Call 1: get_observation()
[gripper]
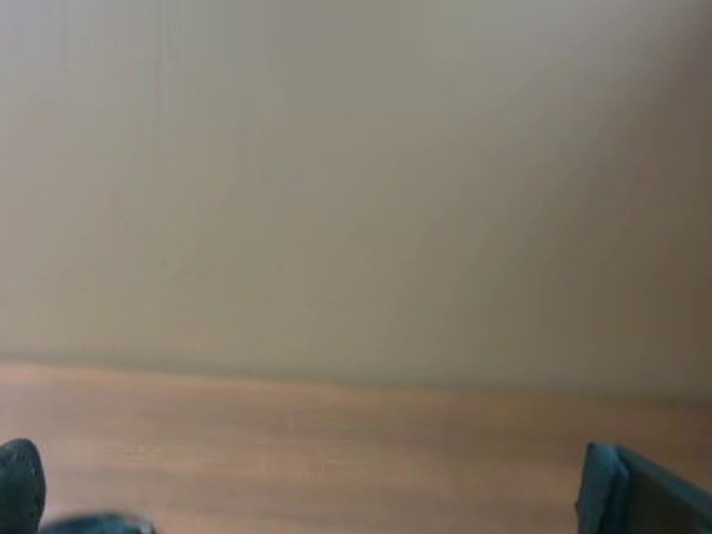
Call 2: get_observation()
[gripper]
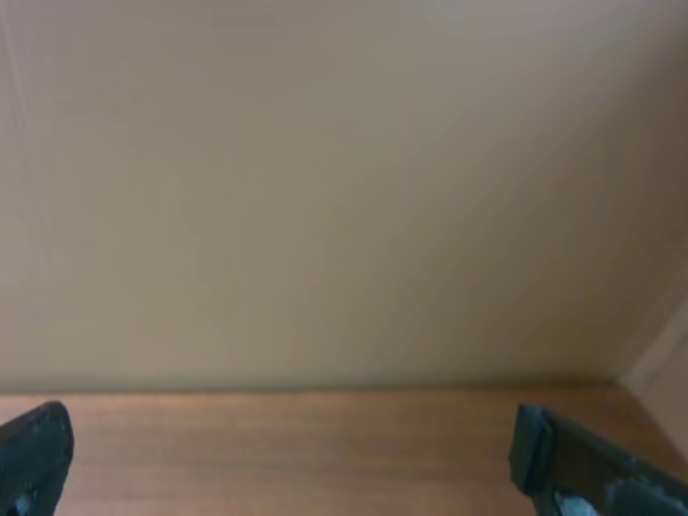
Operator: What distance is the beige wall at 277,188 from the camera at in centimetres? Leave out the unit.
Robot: 45.5
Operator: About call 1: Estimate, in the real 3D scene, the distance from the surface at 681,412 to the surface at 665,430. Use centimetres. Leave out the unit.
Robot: 5.5
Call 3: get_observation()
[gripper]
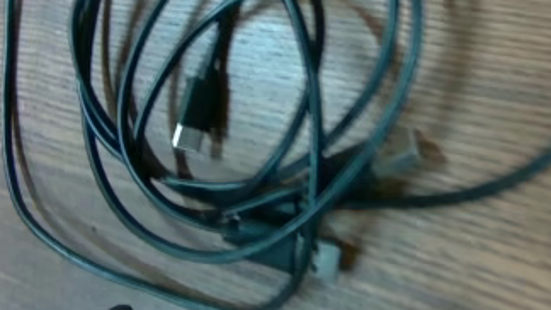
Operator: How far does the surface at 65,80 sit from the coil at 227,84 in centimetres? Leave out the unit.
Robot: 7.3
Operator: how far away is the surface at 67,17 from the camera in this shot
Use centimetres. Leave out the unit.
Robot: 22.1
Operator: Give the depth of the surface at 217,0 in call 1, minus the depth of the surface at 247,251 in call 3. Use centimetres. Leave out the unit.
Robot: 40.6
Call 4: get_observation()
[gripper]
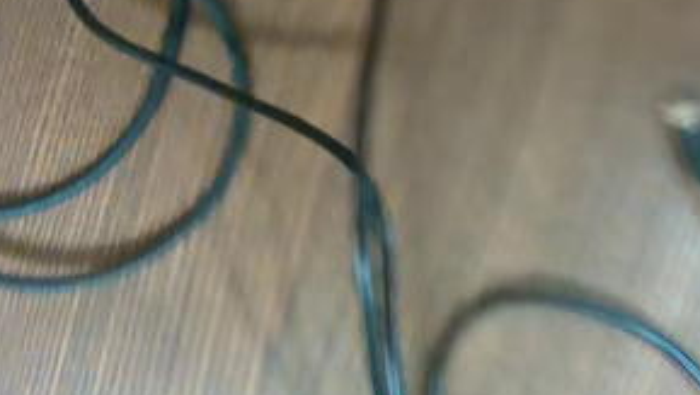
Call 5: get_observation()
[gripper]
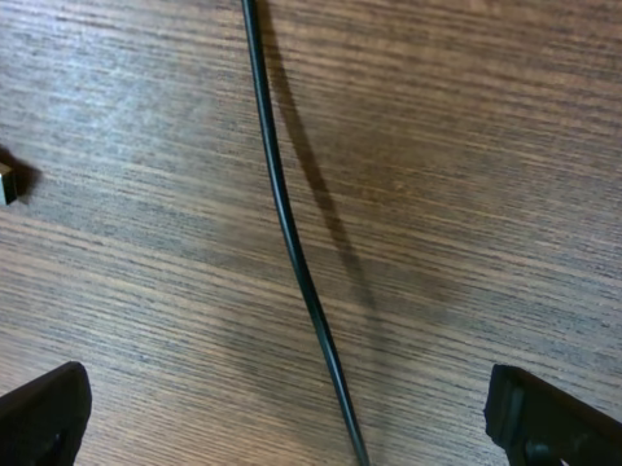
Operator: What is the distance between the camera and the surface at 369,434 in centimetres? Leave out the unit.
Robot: 13.1
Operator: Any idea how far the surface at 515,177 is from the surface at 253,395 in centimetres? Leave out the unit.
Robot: 9.8
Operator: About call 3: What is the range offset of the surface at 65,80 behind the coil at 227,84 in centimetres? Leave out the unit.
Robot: 3.8
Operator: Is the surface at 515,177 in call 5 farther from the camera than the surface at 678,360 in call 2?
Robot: No.
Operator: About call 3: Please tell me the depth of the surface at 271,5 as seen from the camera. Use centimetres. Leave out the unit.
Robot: 17.5
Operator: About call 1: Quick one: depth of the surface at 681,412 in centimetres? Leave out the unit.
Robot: 66.9
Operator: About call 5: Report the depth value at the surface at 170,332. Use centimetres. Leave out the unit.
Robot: 12.9
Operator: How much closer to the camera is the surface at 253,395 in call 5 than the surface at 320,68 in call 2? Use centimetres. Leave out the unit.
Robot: 26.2
